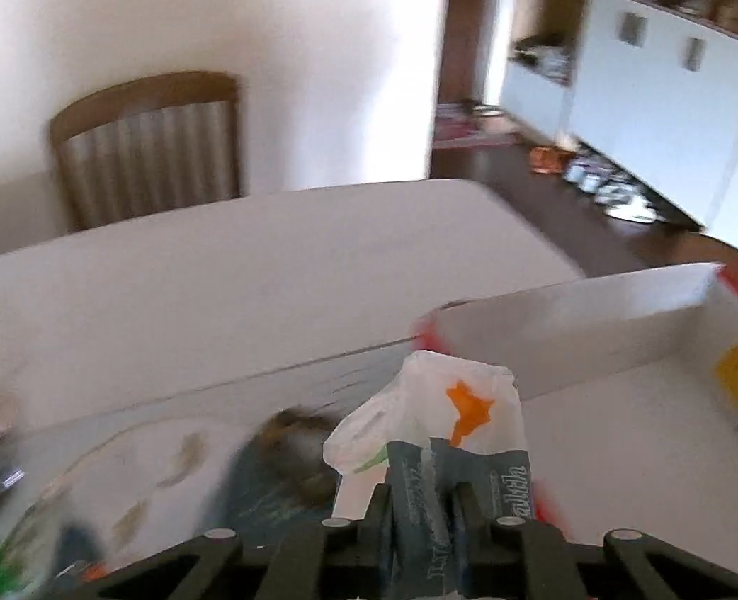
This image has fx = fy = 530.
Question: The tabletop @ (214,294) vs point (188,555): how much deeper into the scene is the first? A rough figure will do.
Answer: 41 centimetres

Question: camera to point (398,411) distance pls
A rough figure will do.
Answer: 15 centimetres

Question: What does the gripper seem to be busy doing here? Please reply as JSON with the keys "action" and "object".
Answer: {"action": "holding over a table", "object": "plastic packet"}

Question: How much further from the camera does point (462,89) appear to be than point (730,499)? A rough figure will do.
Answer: 281 centimetres

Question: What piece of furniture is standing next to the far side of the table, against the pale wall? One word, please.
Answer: Chair

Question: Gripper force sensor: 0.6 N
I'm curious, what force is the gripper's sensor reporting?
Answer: 0.6 N

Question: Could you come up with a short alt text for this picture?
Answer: Gripper holding a packet over a table

